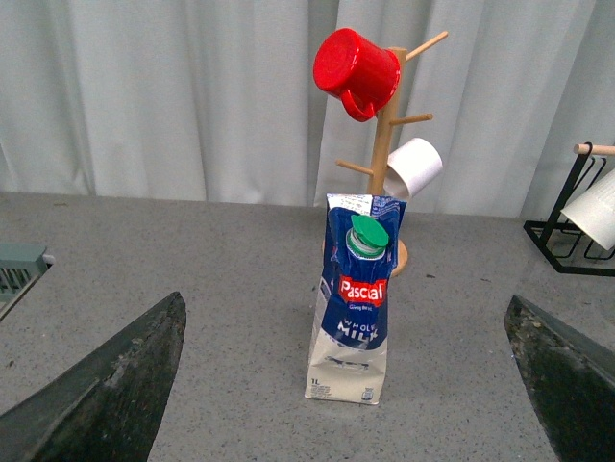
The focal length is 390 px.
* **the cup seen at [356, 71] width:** 0.092m
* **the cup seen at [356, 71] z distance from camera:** 0.384m
